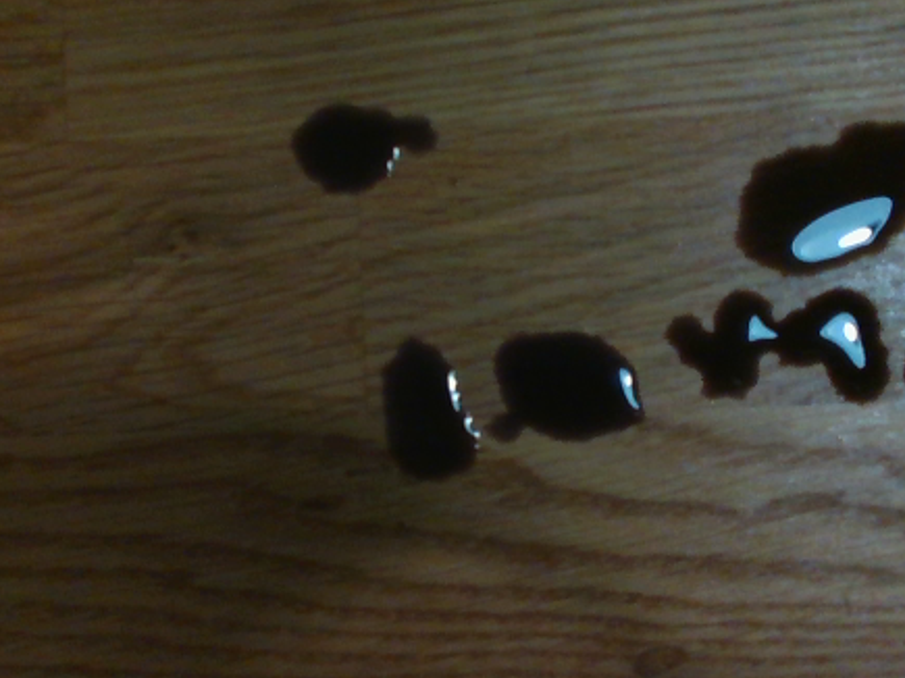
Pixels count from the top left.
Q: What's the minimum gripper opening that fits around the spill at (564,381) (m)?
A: About 0.024 m.
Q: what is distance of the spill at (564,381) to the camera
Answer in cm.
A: About 22.3 cm.
